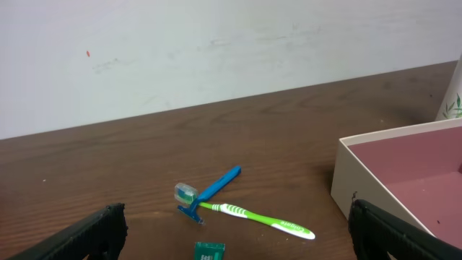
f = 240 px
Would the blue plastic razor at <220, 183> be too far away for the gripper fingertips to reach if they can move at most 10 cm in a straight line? yes
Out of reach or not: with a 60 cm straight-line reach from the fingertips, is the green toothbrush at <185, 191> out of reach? no
